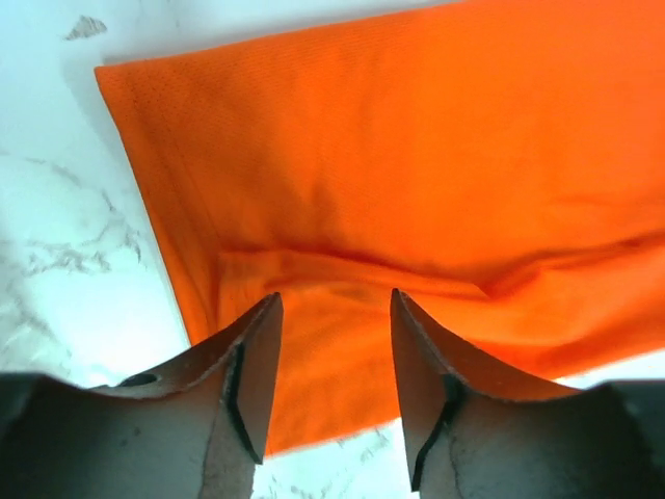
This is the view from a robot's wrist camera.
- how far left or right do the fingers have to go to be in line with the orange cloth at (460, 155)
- 5.4 cm right
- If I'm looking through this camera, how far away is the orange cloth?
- 17.4 cm
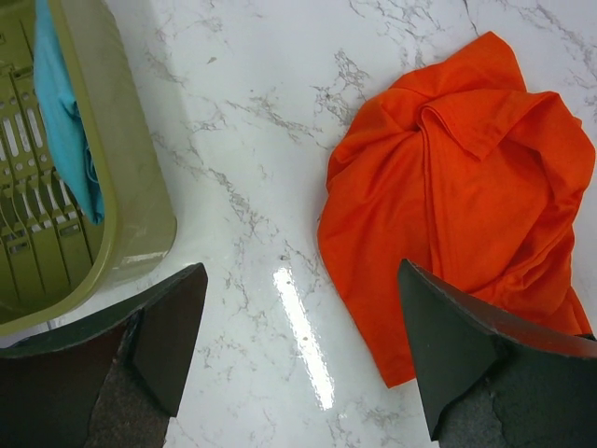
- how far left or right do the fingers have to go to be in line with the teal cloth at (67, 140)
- 19.9 cm left
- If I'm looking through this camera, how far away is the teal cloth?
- 30.8 cm
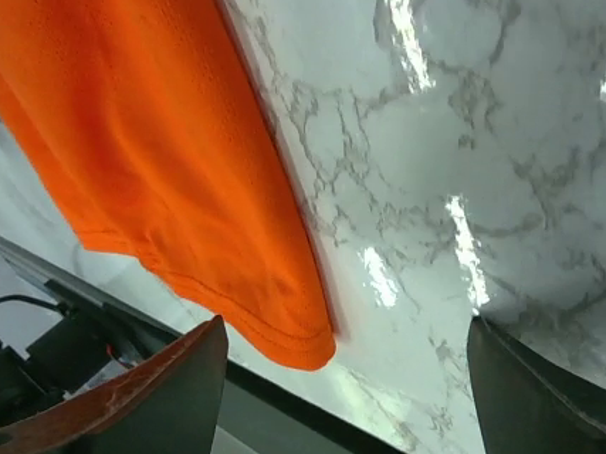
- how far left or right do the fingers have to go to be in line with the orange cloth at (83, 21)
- 7.4 cm left
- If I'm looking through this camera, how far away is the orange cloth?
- 15.5 cm
